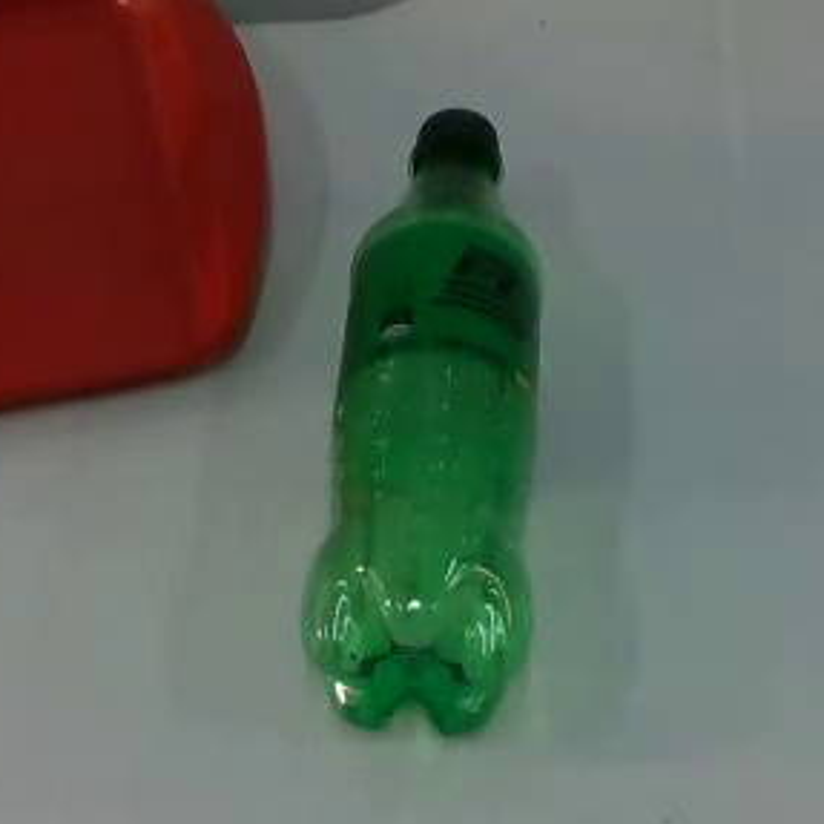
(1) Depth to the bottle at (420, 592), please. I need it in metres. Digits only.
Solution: 0.453
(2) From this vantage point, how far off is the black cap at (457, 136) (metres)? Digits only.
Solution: 0.595
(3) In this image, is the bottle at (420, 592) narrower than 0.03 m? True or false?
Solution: False.
